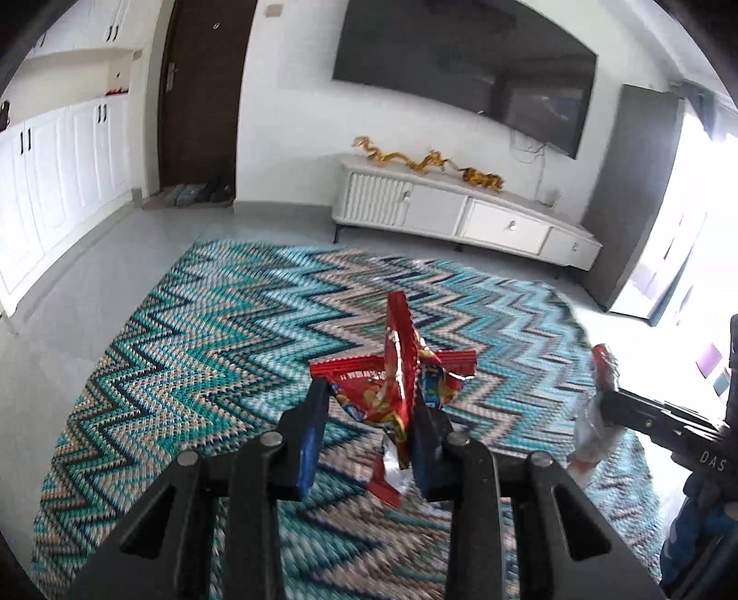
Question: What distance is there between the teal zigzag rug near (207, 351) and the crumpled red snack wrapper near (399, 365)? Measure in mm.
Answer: 188 mm

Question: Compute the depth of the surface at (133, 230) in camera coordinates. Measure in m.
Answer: 1.249 m

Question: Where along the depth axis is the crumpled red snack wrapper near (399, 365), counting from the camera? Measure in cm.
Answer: 9.4 cm

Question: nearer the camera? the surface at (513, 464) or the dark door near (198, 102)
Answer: the surface at (513, 464)

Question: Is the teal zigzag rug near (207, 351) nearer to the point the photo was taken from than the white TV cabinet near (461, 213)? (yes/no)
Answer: yes

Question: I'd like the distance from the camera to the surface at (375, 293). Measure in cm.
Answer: 30.9 cm

